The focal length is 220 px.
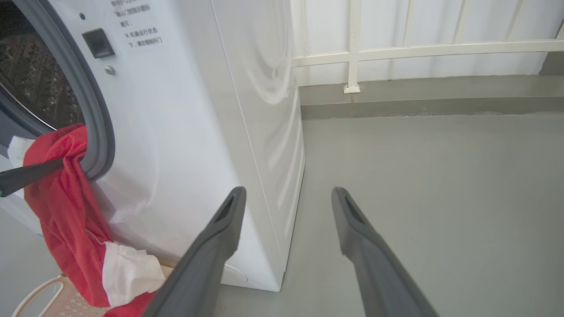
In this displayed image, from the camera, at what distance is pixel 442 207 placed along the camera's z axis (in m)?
0.569

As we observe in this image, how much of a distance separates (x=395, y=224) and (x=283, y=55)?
0.486 metres

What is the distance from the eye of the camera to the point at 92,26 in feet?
0.585

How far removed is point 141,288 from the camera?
35.9 cm

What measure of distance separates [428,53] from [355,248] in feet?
3.834

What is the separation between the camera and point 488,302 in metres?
0.388

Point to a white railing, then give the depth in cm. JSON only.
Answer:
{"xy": [353, 53], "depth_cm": 96.4}

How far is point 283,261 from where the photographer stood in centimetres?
46.3

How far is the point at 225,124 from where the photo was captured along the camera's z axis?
8.42 inches

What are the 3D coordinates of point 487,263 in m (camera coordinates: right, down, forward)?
(0.445, 0.187, 0.443)

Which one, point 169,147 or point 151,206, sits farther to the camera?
point 151,206

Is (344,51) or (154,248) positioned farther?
(344,51)

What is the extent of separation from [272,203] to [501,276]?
496mm

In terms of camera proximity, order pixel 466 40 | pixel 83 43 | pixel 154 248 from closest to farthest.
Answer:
pixel 83 43, pixel 154 248, pixel 466 40

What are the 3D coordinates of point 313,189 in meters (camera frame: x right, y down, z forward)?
(0.102, 0.042, 0.689)

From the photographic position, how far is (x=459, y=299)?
1.318ft

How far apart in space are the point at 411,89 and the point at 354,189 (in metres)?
0.676

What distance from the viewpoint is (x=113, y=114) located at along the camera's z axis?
0.779 feet
